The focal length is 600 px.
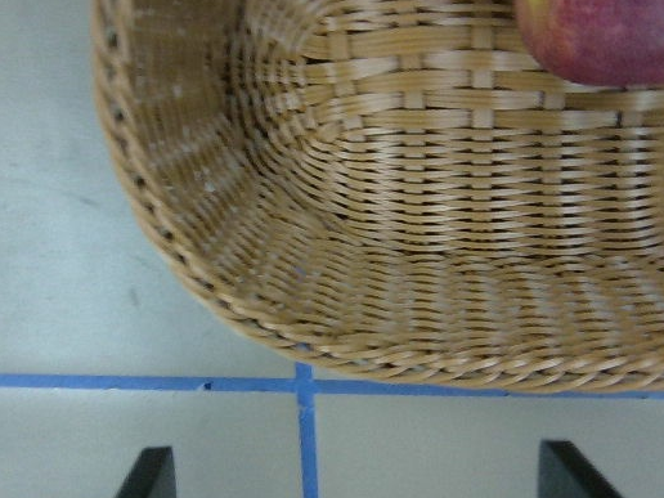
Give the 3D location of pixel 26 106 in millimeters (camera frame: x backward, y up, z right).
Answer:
(-292, 71, -152)

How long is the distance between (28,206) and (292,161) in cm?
14.8

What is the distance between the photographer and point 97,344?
344 mm

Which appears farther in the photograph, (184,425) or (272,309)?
(184,425)

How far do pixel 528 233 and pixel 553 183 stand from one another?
0.086 feet

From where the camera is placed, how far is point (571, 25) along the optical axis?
0.677 feet

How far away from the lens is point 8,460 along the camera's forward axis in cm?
38.4

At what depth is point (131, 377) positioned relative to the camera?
1.156ft

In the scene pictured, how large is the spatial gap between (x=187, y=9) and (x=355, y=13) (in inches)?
2.80

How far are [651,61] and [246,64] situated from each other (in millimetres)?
159

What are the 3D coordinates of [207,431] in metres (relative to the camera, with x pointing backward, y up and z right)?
(-0.365, -0.112, -0.076)

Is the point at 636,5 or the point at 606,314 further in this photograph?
the point at 606,314

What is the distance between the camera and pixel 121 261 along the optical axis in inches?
12.71

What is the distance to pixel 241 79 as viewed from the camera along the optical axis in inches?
10.58

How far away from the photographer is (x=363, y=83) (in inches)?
10.50

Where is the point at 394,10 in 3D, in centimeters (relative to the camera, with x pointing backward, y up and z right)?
(-25.5, 10.2, 2.7)

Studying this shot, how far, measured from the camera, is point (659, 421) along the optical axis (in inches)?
13.53

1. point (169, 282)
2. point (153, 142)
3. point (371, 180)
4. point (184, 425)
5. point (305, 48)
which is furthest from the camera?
point (184, 425)

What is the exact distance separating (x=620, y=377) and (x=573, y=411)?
10.2cm

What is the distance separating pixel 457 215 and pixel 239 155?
10.7 centimetres

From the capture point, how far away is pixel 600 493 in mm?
121

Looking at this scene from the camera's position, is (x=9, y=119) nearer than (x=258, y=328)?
No

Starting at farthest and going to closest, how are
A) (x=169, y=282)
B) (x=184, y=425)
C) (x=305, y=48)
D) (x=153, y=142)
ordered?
(x=184, y=425) > (x=169, y=282) > (x=305, y=48) > (x=153, y=142)
